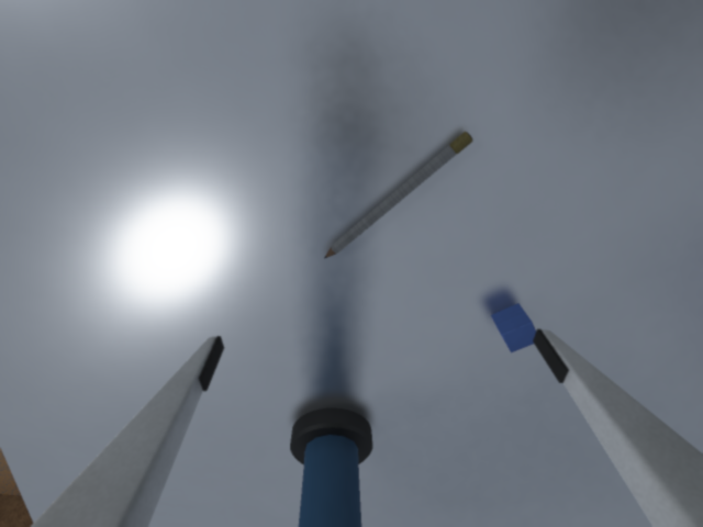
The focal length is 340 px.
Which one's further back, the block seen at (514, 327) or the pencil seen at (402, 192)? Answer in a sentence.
Of the block seen at (514, 327) and the pencil seen at (402, 192), the one with the larger depth is the block.
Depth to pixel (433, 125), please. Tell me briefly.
In camera coordinates, pixel (433, 125) has a depth of 214 millimeters.
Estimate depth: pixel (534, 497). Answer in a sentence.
Relative to the camera, pixel (534, 497) sits at a depth of 478 millimeters.
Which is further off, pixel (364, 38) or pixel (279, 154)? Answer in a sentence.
Out of pixel (364, 38) and pixel (279, 154), the one further from the camera is pixel (279, 154).
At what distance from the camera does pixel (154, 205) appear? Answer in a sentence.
Relative to the camera, pixel (154, 205) sits at a depth of 236 millimeters.
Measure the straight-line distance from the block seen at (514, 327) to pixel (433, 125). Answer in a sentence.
The segment joining the block seen at (514, 327) and pixel (433, 125) has a length of 171 millimeters.
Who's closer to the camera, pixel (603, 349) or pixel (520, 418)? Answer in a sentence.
Out of pixel (603, 349) and pixel (520, 418), closest to the camera is pixel (603, 349).
